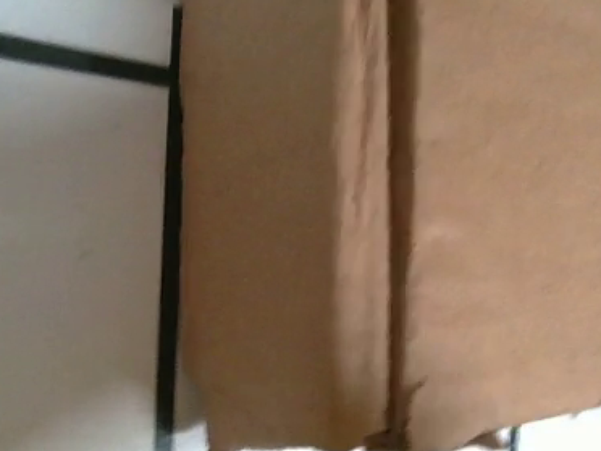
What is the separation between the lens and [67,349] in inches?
4.12

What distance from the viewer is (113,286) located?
0.109 meters

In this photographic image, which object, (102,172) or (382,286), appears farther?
(102,172)

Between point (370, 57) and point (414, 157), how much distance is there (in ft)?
0.045

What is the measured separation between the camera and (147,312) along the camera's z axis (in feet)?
0.368

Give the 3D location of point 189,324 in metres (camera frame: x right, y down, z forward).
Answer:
(-0.020, 0.018, 0.115)

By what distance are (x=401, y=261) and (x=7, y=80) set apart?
0.067m

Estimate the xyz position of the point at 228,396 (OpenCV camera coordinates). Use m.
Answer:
(-0.012, 0.029, 0.104)

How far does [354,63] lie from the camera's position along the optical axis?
0.263ft

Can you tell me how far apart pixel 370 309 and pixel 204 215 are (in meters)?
0.040

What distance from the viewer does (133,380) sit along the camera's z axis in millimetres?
111

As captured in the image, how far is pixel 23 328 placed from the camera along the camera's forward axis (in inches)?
3.98

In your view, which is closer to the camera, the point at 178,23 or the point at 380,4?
the point at 380,4

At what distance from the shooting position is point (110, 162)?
109 millimetres

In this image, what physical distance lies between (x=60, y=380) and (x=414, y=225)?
64 millimetres

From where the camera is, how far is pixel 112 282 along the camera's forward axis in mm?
109

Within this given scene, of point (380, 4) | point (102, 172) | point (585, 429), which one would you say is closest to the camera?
point (380, 4)

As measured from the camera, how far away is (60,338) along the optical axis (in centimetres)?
10.4

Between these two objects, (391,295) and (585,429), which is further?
(585,429)

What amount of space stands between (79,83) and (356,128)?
51 millimetres

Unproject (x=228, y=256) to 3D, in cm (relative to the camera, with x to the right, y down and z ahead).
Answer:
(-1.2, 0.5, 10.3)

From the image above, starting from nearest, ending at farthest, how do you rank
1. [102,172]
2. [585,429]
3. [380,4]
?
[380,4]
[102,172]
[585,429]

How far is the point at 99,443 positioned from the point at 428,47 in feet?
0.271
